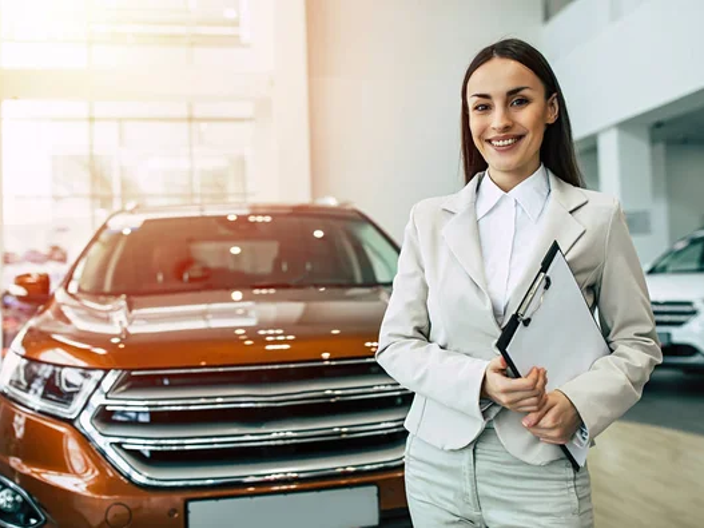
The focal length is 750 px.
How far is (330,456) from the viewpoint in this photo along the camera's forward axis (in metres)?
1.79

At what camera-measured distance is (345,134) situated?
824 centimetres

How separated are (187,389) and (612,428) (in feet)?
11.3

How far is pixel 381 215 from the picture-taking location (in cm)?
827

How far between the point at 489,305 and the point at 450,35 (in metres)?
7.94

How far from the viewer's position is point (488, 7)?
28.5ft

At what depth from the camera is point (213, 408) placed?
1.73 metres

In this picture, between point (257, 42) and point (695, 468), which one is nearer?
point (695, 468)

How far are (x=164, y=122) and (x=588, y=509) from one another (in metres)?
10.3

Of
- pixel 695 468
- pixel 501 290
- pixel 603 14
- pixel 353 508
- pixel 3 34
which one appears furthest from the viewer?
pixel 3 34

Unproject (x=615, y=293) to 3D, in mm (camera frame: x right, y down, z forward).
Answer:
(371, 41, 1052)

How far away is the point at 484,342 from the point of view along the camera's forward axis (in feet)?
3.46

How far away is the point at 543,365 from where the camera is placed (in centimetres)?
100

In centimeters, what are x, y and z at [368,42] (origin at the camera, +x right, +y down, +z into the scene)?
(18, -245, 831)

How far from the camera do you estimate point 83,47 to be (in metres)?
10.3

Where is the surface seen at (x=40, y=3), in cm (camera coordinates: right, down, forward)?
(-395, -331, 963)

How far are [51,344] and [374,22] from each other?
712 cm

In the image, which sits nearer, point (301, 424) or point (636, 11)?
point (301, 424)

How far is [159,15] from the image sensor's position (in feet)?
33.6

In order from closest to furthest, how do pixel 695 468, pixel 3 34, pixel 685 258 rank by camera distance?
pixel 695 468 < pixel 685 258 < pixel 3 34

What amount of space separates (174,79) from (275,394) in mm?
6950

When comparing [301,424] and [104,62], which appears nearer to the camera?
[301,424]

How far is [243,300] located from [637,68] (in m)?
5.33
